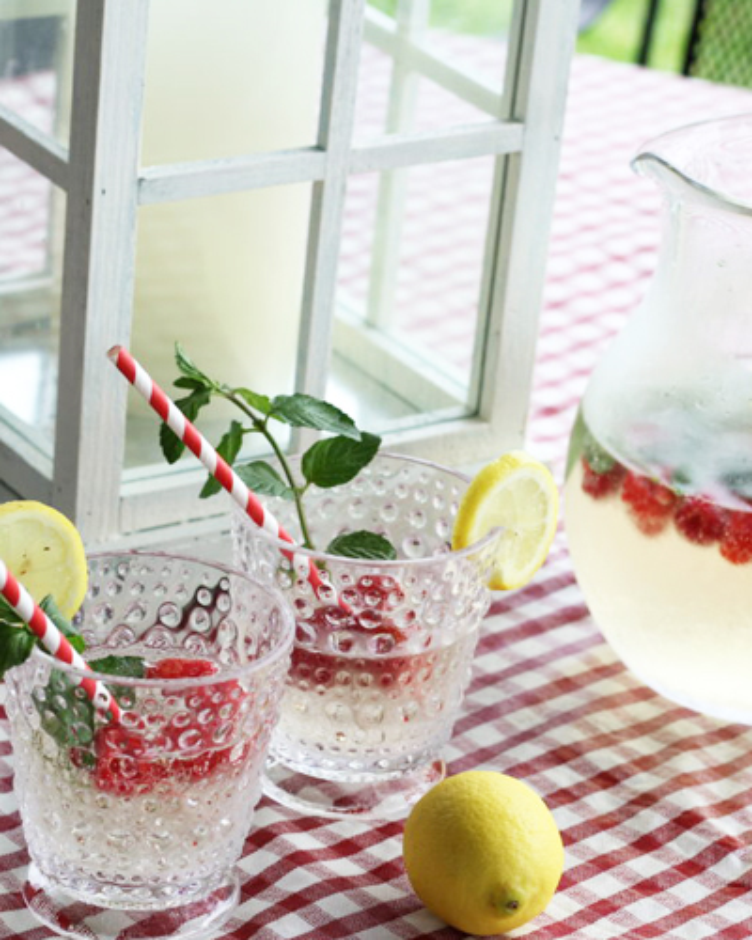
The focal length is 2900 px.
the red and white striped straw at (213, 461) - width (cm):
0.7
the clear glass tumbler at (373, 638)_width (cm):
9.6
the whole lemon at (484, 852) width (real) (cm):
5.7
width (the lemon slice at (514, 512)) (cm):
5.3
